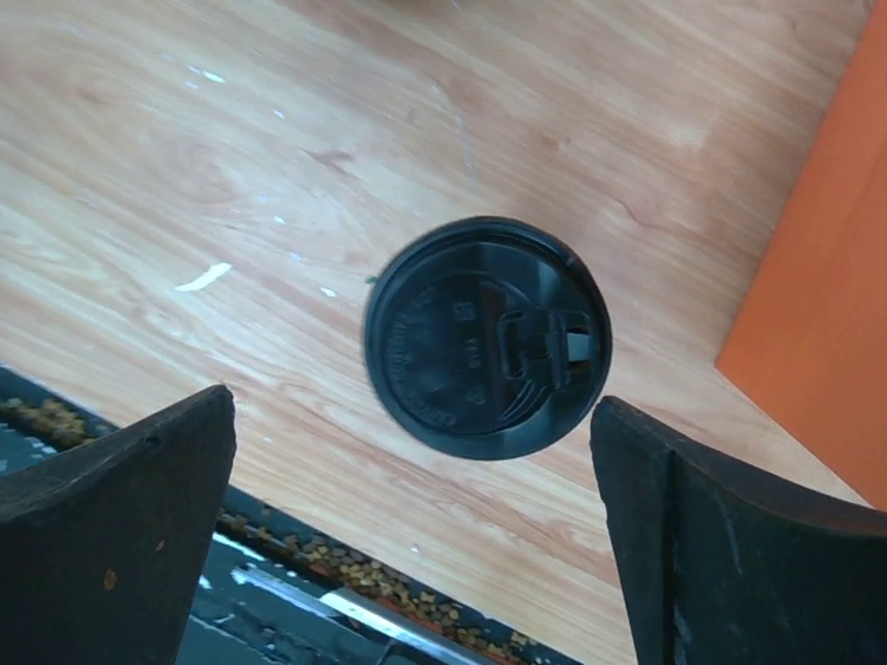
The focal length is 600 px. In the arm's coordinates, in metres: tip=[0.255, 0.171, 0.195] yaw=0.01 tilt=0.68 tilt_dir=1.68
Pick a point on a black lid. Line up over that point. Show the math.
Black lid: at (487, 331)
Spot straight below the gripper: (434, 346)
Offset right in the image ≈ 0.018 m
Offset up in the image ≈ 0.006 m
Image right, in the arm's axes = (cos(yaw), sin(yaw)) = (cos(0.01), sin(0.01)) = (1.000, 0.010)
Image up, in the arm's axes = (-sin(yaw), cos(yaw)) = (-0.010, 1.000)
Move = offset right * image right + offset up * image up = 0.018 * (1.000, 0.010) + 0.006 * (-0.010, 1.000) = (0.018, 0.006) m
New position = tip + move = (0.255, 0.171) + (0.018, 0.006) = (0.273, 0.177) m
Distance to move = sqrt(0.018^2 + 0.006^2) = 0.019 m
Lined up to begin with (within 0.02 m)? 0.019 < 0.02, so yes
